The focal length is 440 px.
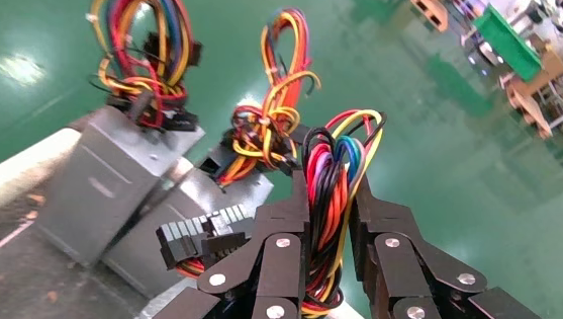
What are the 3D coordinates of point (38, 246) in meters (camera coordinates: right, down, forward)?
(-0.228, 0.082, 0.419)

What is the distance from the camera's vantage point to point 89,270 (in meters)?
0.434

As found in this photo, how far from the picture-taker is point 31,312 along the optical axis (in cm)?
38.6

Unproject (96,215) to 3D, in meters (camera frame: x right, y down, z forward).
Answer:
(-0.163, 0.049, 0.393)

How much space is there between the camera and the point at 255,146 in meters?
0.430

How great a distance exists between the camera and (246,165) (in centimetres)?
43.6

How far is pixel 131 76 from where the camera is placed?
14.57 inches

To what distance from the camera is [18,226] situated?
419 mm

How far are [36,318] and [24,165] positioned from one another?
143mm

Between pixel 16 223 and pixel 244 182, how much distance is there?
0.706 ft

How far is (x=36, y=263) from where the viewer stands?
410 mm

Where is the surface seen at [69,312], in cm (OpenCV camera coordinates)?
(-19.3, 13.9, 40.2)

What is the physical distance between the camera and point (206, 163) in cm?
44.3

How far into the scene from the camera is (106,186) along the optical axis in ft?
1.237
